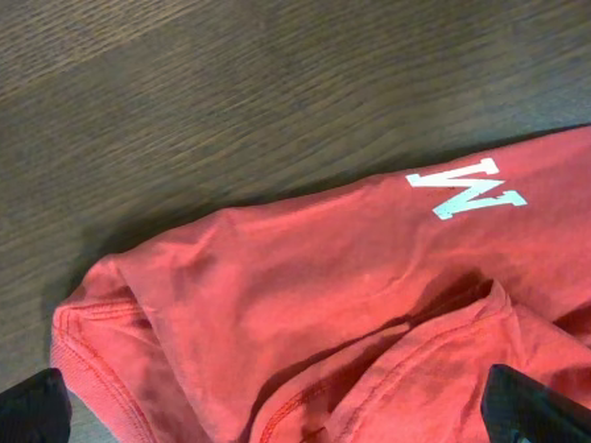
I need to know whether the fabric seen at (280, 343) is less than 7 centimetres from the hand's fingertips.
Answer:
no
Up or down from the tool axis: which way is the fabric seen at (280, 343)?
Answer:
down
